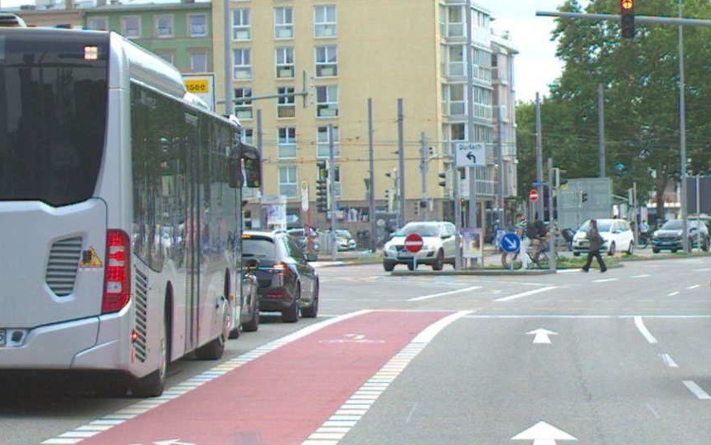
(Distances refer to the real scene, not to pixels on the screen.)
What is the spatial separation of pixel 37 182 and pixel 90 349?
4.63 ft

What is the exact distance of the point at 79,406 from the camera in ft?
81.1

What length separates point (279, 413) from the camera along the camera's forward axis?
78.2ft

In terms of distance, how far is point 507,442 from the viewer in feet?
67.2

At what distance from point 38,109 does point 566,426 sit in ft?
16.3

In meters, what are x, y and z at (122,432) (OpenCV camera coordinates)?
(-1.76, 1.57, 21.52)

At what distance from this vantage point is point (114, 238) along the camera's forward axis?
75.7 ft

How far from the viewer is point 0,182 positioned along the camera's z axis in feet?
76.0

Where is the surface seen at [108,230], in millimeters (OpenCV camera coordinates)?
(-2002, 65, 23104)

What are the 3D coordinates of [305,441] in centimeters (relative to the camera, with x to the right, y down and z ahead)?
(-37, 158, 2064)

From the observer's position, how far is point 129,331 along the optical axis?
23.1 meters

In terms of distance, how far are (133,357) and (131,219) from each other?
3.68ft

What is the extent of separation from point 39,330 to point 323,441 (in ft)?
11.6

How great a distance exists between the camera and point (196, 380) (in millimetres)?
28702

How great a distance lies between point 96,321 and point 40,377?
159 centimetres

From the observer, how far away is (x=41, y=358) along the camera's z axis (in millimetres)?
23105

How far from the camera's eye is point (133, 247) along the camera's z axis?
23097mm
